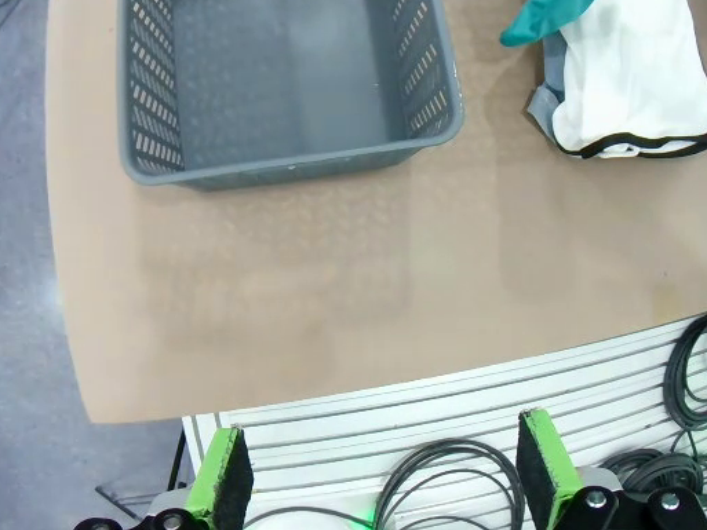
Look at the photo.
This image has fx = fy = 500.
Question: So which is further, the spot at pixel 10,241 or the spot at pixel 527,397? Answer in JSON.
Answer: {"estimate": "spot at pixel 10,241"}

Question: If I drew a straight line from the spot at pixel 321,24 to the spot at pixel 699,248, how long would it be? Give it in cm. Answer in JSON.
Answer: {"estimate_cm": 45.9}

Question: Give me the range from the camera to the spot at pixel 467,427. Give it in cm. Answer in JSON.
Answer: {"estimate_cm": 58.8}

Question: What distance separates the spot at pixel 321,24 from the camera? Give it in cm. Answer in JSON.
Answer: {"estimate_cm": 42.2}

